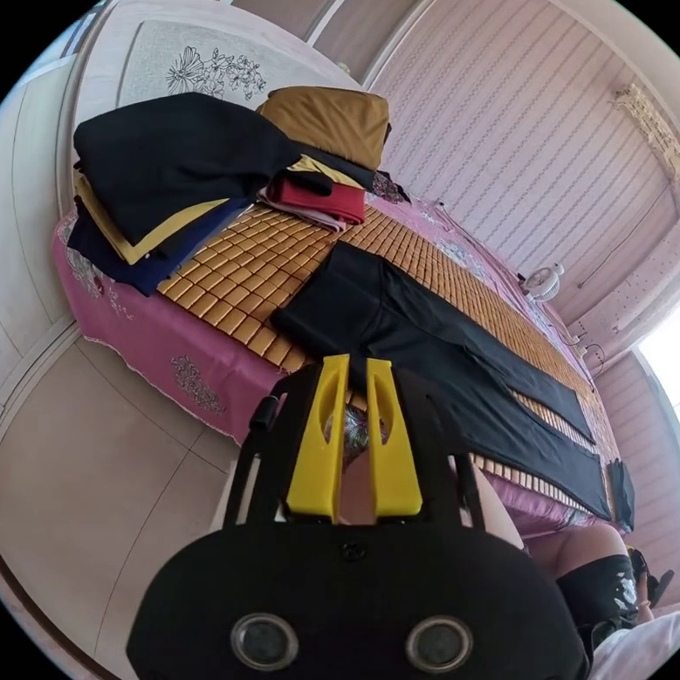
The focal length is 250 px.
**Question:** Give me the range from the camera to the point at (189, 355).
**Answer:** 37.6 centimeters

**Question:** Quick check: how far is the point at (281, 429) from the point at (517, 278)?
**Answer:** 230.9 centimeters

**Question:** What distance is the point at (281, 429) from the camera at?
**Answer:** 8.0 centimeters

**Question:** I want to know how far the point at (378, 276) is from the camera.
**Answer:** 58.3 centimeters

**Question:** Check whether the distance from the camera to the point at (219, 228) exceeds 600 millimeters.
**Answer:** No

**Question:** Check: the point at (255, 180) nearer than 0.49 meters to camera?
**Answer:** Yes

